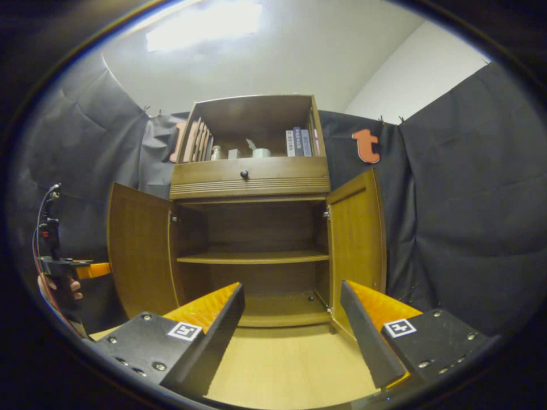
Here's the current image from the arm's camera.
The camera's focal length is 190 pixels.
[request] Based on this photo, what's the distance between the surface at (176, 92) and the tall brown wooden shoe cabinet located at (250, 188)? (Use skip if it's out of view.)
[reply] 231.9 centimeters
